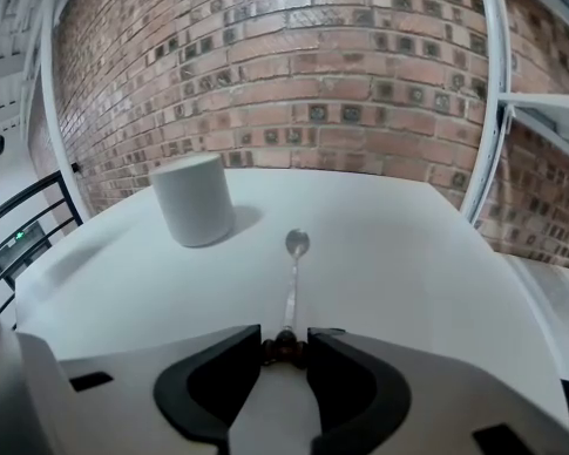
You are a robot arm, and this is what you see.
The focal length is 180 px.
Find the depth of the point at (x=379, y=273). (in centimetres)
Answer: 15.1
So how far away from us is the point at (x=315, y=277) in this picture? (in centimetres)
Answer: 15.3
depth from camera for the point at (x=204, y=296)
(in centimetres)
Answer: 13.9
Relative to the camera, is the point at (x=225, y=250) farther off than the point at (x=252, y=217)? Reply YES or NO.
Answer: NO
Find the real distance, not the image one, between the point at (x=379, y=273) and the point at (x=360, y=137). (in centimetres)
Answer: 38.1
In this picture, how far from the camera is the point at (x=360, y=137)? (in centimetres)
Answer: 40.1
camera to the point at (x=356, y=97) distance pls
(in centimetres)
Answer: 35.6
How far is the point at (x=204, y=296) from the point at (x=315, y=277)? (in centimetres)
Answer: 9.9
